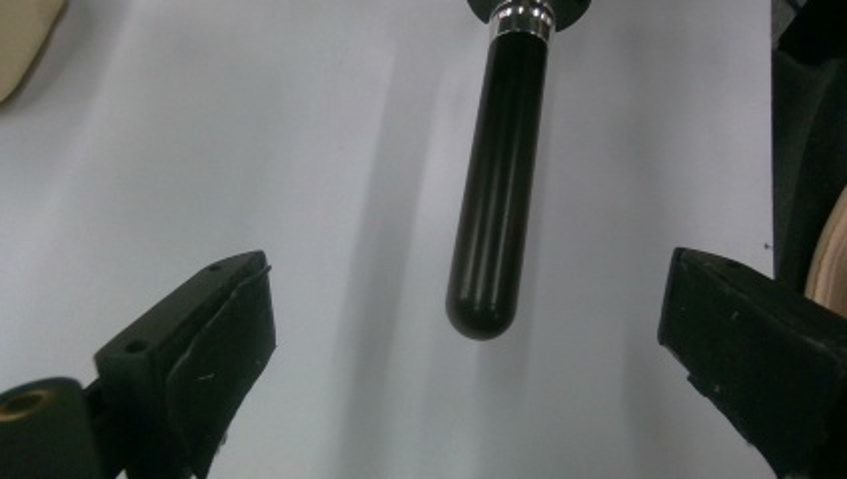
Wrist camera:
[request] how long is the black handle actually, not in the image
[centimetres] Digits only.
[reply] 8.1
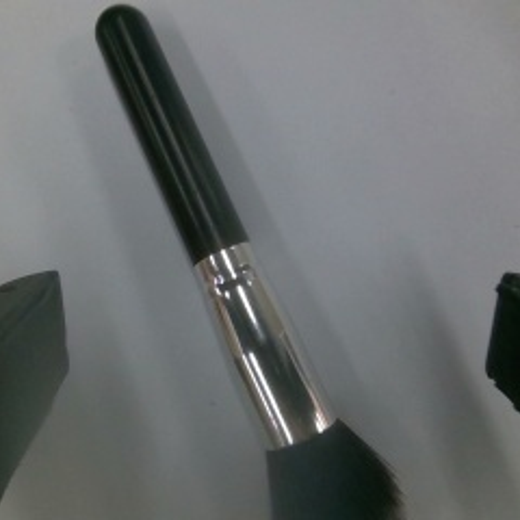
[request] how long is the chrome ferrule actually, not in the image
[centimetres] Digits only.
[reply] 5.0
